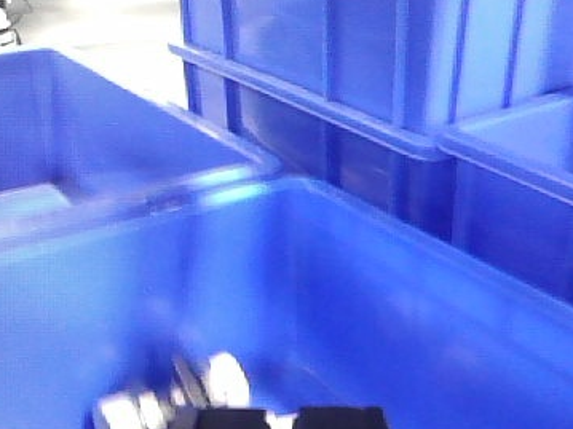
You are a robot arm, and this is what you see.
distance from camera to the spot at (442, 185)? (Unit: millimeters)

Looks like 651 millimeters.

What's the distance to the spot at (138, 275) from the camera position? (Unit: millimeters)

Maybe 539 millimeters.

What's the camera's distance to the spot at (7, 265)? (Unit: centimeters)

I'd say 48.5 centimeters.

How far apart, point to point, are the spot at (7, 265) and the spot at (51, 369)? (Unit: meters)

They're about 0.081 meters apart.

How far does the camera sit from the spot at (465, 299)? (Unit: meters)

Roughly 0.463 meters from the viewpoint.

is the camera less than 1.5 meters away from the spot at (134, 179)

Yes.

